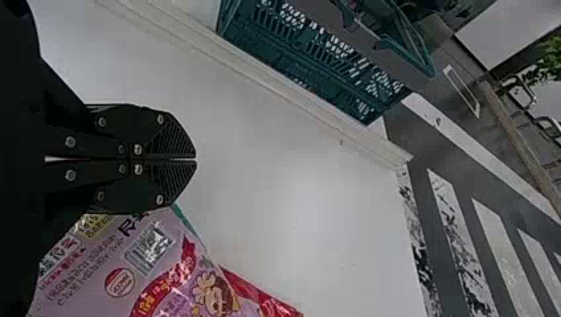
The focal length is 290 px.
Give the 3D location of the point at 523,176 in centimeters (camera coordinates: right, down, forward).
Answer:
(408.3, 32.8, 487.9)

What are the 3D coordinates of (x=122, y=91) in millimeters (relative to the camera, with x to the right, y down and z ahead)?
(-164, -66, 288)

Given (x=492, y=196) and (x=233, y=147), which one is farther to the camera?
(x=492, y=196)

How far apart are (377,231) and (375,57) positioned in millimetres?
251

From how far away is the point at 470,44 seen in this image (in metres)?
7.02

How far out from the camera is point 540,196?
4.88 metres

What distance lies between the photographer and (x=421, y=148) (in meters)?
2.74

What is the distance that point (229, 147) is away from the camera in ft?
1.10

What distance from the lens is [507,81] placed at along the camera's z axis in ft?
23.28

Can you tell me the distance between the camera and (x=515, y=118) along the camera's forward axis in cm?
654.7

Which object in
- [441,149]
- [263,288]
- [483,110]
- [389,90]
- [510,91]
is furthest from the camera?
[510,91]

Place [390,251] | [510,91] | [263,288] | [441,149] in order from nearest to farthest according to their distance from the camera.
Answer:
[263,288] < [390,251] < [441,149] < [510,91]

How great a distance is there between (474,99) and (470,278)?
15.683 feet

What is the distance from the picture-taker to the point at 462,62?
717.3 cm

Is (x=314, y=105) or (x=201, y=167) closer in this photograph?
(x=201, y=167)

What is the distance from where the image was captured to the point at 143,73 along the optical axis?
1.033 feet

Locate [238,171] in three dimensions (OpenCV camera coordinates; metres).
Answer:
(-0.052, 0.016, 0.325)

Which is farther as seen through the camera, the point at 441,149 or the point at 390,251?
the point at 441,149

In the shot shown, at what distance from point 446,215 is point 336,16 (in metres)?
2.44

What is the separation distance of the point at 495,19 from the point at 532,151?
10.169ft

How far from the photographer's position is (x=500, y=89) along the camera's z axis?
7027 millimetres

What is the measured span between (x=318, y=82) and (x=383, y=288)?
0.31 m

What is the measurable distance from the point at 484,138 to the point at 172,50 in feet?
17.80
